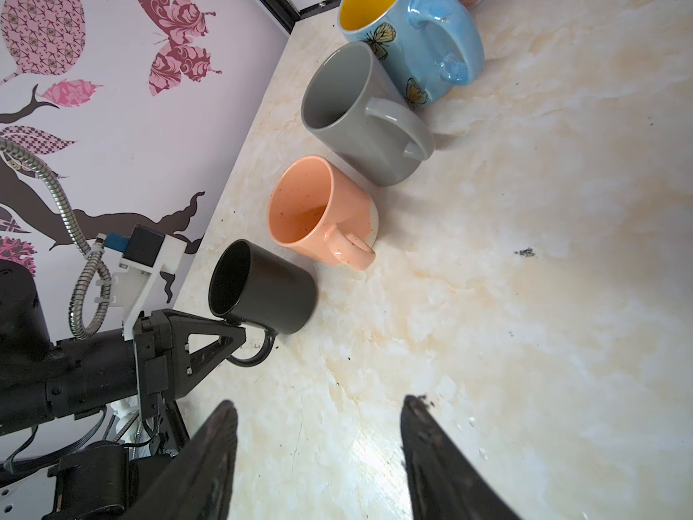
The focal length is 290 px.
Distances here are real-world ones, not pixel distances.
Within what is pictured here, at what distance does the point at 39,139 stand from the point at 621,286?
2.383ft

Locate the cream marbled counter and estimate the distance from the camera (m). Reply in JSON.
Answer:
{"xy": [542, 271], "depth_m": 0.232}

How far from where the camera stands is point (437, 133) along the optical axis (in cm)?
31.2

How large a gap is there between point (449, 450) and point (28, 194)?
0.67m

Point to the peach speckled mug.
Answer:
[318,212]

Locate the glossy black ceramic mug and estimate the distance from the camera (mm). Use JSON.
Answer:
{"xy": [263, 287], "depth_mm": 294}

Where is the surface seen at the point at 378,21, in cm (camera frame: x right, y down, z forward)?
(2.5, -18.3, 23.4)

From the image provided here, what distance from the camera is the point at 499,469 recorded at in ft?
0.72

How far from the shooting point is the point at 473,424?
0.769ft

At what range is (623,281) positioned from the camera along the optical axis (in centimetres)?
20.7

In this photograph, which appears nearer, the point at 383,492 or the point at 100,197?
the point at 383,492

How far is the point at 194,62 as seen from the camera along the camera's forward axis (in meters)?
0.52

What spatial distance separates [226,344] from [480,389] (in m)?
0.23

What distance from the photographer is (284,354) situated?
1.195ft

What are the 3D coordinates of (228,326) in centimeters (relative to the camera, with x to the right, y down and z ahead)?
(-12.2, 6.3, 29.2)

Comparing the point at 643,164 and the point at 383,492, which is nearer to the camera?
the point at 643,164

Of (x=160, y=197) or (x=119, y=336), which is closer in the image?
(x=119, y=336)

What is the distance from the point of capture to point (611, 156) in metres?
0.23

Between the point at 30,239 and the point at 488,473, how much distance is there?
69.8 cm

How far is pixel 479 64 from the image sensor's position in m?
0.26
